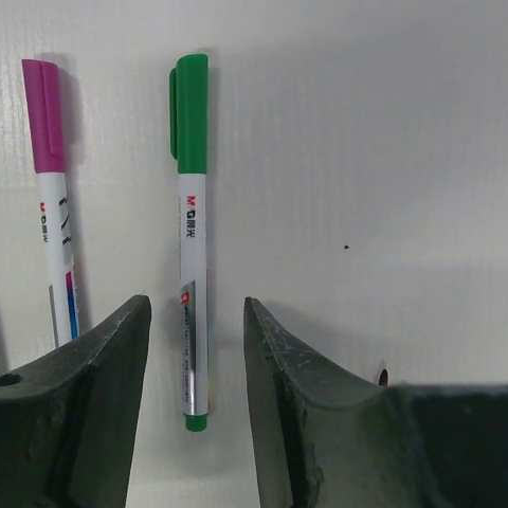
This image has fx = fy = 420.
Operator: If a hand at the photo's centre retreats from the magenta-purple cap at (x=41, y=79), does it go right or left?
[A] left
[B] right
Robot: [B] right
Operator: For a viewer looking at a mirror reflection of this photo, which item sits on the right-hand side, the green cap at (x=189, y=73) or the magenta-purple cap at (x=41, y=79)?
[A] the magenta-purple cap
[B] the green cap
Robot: [A] the magenta-purple cap
